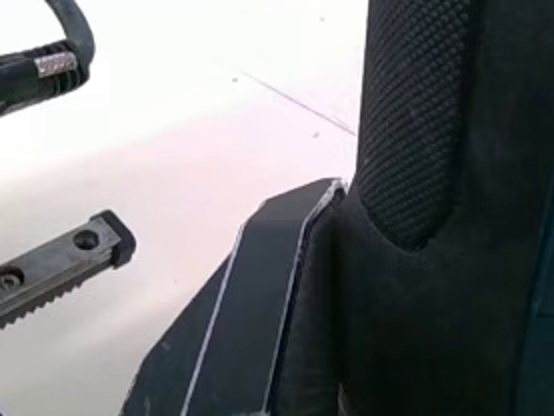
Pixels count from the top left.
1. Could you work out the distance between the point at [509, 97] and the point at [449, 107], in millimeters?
5
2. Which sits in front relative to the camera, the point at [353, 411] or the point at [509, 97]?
point at [509, 97]
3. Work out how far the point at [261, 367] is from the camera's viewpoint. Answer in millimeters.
64
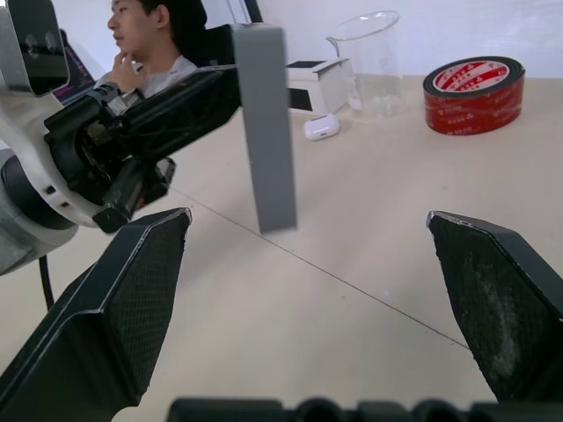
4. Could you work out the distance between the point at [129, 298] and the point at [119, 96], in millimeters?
145
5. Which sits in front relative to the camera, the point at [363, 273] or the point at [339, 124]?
point at [363, 273]
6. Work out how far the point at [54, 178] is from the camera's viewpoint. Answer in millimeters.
152
